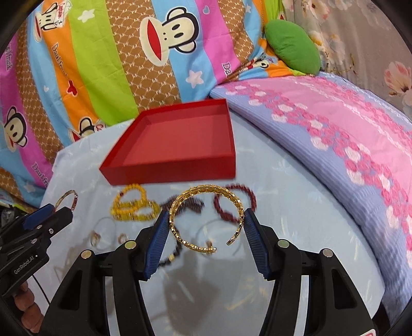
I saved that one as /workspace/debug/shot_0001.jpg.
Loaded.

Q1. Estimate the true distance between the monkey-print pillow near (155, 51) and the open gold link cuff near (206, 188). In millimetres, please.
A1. 460

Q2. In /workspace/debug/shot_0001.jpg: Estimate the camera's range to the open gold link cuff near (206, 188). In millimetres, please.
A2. 135

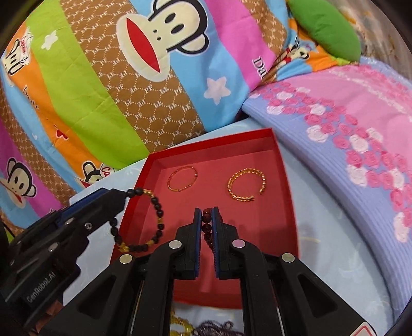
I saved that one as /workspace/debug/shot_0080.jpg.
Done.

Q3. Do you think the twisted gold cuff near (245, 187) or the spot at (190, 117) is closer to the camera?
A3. twisted gold cuff near (245, 187)

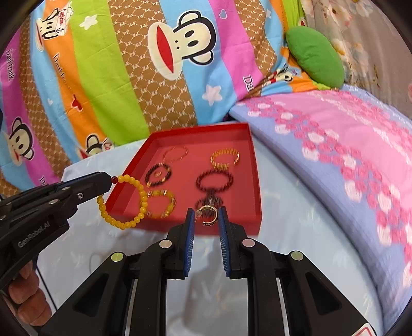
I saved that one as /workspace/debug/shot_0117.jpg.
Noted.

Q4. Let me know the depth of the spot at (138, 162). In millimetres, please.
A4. 326

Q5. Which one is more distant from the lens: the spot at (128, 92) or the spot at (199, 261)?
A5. spot at (128, 92)

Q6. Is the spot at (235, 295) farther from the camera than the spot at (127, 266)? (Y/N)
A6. Y

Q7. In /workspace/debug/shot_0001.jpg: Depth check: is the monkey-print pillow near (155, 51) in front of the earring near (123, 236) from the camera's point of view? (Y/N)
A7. N

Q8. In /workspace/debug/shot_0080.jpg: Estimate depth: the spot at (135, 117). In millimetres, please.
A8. 303

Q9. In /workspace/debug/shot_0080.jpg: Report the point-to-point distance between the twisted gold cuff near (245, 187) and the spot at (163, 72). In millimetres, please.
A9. 264

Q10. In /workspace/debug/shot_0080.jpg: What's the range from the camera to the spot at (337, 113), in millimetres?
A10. 202

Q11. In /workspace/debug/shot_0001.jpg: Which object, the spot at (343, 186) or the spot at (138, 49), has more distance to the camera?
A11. spot at (138, 49)

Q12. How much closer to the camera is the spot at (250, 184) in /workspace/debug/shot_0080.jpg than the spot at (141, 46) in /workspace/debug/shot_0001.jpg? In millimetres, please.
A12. 92

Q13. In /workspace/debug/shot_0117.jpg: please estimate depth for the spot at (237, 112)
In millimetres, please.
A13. 408

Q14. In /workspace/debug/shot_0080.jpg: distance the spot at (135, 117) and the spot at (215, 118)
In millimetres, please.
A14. 178

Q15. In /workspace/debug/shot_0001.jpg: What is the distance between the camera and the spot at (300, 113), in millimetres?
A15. 309

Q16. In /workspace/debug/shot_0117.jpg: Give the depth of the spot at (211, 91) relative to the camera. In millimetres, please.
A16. 400

